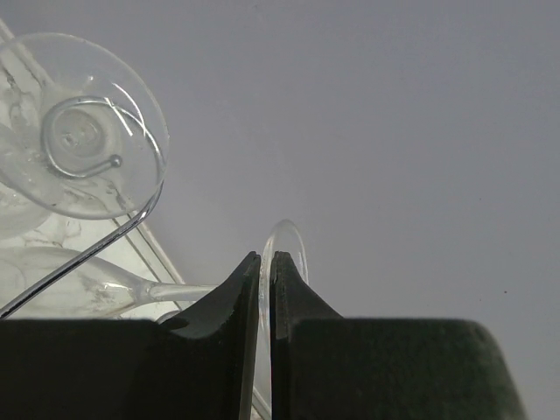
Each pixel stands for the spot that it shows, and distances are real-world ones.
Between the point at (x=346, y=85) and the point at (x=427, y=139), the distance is 9.0 centimetres.
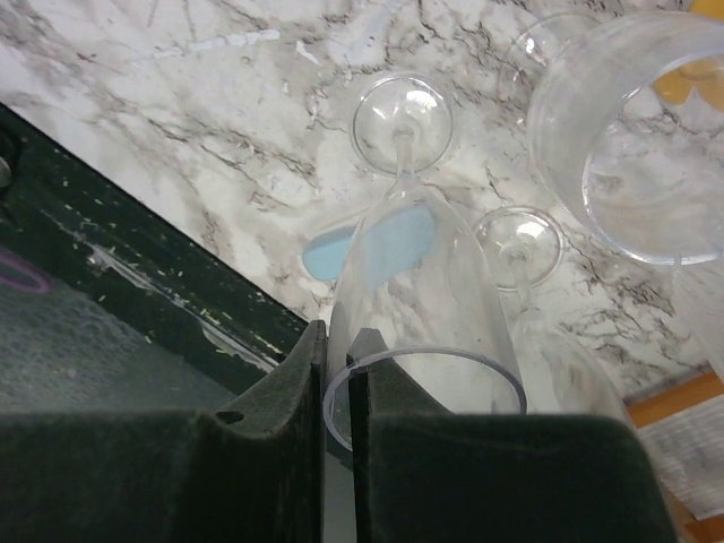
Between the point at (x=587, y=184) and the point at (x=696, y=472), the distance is 42.1 centimetres.
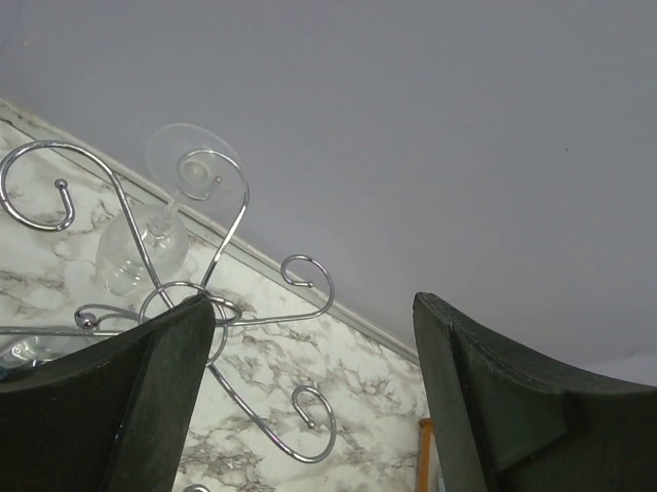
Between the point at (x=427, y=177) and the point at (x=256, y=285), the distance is 34.3 centimetres.
